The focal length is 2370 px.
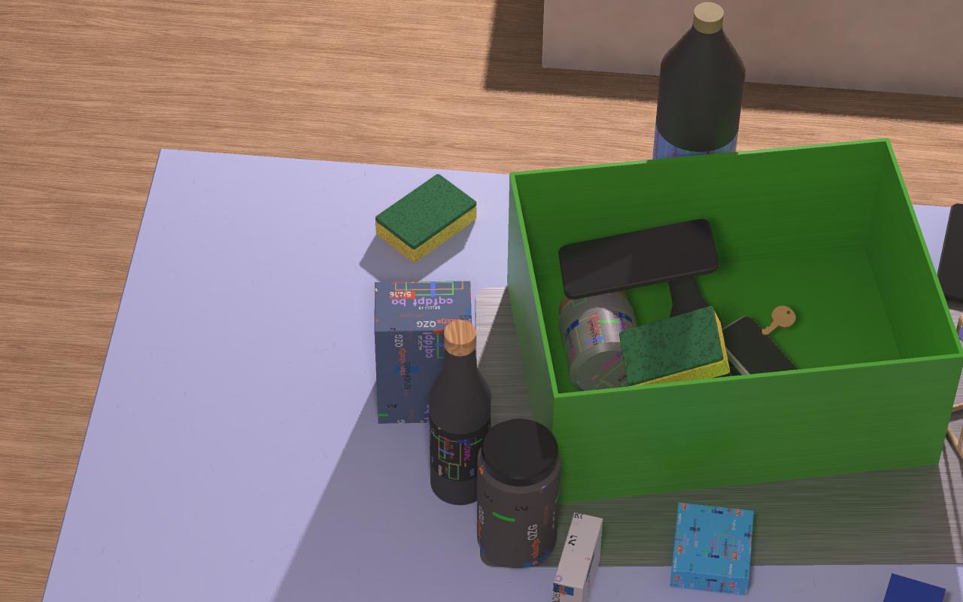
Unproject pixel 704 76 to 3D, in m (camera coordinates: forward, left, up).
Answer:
(2.416, -0.227, 0.229)

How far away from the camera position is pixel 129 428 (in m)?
2.432

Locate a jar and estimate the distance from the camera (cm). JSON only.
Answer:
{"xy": [517, 493], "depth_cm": 222.0}

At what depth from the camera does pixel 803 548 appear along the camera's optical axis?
7.665 feet

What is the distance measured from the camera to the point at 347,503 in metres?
2.371

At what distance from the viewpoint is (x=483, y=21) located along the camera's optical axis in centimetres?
421.3

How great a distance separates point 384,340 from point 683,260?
0.317 m

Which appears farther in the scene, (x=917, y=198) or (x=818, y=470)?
(x=917, y=198)

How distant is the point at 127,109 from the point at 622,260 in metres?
1.827

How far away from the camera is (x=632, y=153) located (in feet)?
13.115

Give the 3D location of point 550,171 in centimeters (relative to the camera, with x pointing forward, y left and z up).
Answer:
(243.9, -7.1, 13.4)

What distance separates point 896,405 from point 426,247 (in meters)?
0.557

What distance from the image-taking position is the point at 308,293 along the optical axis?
100.58 inches

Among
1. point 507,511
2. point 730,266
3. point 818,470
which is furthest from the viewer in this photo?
point 730,266

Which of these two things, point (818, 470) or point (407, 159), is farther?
point (407, 159)

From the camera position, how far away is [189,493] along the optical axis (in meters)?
2.378

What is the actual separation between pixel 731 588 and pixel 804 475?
0.539 feet

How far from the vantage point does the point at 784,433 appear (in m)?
2.332

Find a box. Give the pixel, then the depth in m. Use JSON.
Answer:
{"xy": [578, 560], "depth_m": 2.240}
